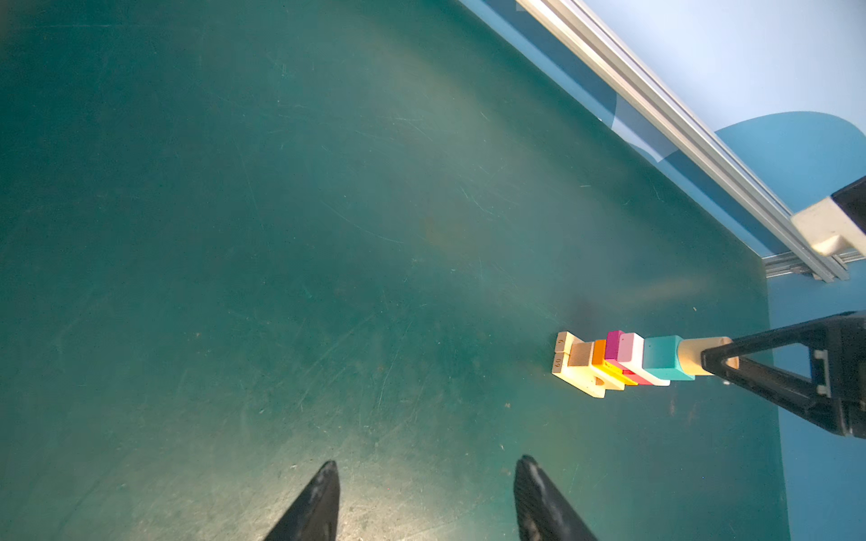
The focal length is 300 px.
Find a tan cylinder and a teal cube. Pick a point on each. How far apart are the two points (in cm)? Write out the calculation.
Tan cylinder: at (690, 350), depth ≈ 25.9 cm
Teal cube: at (660, 348), depth ≈ 27.9 cm
Offset across the image ≈ 1.1 cm
Depth offset = 27.9 - 25.9 = 2.0 cm
Straight-line distance = √(offset across the image² + depth offset²) = √(1.1² + 2.0²) = 2.3 cm
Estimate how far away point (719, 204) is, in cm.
57.8
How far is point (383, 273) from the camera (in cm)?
29.0
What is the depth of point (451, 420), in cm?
29.3
